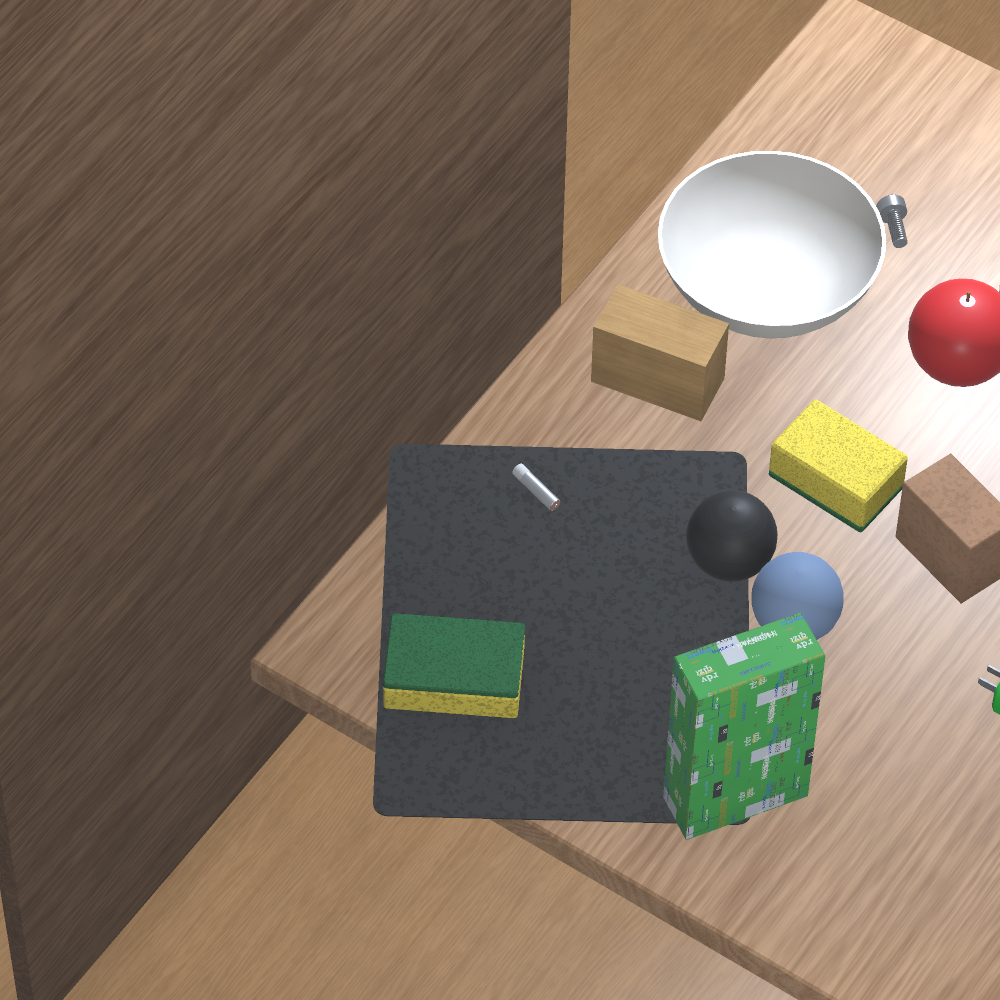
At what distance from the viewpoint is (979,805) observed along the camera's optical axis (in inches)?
120.23

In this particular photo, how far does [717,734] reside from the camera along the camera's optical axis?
9.631ft

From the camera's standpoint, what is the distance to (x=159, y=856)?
3.887 meters

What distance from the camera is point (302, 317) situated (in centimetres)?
358.6

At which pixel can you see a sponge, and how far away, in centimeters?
(454, 665), 307.9 centimeters

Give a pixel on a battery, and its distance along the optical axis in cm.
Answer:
(536, 487), 320.2 cm

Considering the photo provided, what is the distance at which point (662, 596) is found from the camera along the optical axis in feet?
10.358

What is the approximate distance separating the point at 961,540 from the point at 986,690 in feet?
0.361

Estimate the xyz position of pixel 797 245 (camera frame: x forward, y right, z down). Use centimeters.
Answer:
(335.1, 23.1, -19.7)

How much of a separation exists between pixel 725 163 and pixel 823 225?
9.1 centimetres

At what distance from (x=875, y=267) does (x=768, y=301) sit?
0.093m

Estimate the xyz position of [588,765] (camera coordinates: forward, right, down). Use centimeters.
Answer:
(306.9, 6.3, 18.9)

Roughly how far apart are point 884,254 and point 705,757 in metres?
0.508

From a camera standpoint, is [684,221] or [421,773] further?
[684,221]

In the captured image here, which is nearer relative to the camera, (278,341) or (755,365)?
(755,365)

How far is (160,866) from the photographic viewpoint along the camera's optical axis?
3.901 metres

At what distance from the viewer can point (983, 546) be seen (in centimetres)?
311.3

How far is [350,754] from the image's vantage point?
13.157ft
